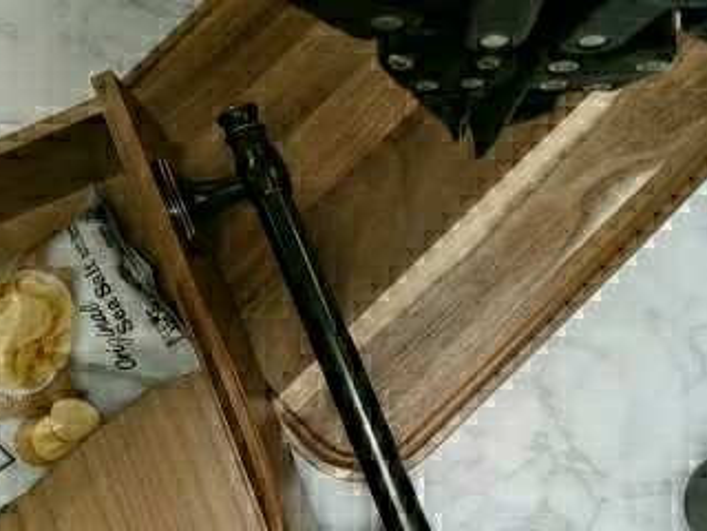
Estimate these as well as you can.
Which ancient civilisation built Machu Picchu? Machu Picchu was built by the Inca in the 15th century.
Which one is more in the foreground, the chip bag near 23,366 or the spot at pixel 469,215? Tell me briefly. the chip bag near 23,366
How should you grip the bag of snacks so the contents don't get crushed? Gently, by its edge
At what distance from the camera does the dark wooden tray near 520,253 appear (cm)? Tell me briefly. 43.6 centimeters, roughly.
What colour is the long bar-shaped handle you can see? Black
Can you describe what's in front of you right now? I'm looking down at a wooden board resting on a white, marble-patterned surface. On the left is a wooden tray or box with a dark metal bar handle, and a bag of sea salt chips is inside it. Part of my black gripper shows at the top of the view.
